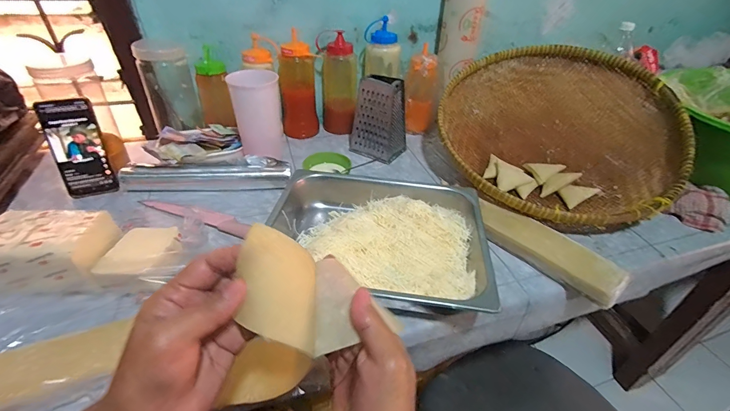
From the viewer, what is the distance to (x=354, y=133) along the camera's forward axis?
792mm

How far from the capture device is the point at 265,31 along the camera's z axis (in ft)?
2.504

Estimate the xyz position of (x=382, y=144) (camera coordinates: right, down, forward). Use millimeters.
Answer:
(37, -133, 764)

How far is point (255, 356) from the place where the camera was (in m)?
0.386

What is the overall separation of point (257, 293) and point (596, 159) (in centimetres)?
75.4

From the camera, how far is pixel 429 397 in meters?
0.990

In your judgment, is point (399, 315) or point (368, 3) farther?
point (368, 3)

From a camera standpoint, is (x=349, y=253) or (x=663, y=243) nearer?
(x=349, y=253)

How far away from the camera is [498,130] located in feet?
2.605

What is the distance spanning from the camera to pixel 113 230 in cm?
49.5

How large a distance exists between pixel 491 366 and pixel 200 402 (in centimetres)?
90.6

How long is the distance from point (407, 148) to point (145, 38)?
590 mm

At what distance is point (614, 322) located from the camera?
1.200m

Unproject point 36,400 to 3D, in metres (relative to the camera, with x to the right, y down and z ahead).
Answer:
(-0.336, 0.200, 0.359)

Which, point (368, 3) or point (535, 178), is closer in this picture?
point (535, 178)

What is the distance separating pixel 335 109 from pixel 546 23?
0.622 meters

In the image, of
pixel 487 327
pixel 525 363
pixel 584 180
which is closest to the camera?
pixel 487 327

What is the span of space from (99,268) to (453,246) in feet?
1.607

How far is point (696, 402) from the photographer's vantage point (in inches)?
49.46

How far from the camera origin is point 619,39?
0.903 meters

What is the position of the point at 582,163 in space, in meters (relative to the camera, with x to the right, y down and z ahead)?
(0.456, -0.087, 0.735)

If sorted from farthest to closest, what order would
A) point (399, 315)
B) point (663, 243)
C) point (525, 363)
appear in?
point (525, 363) > point (663, 243) > point (399, 315)

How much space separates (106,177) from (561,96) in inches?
37.91
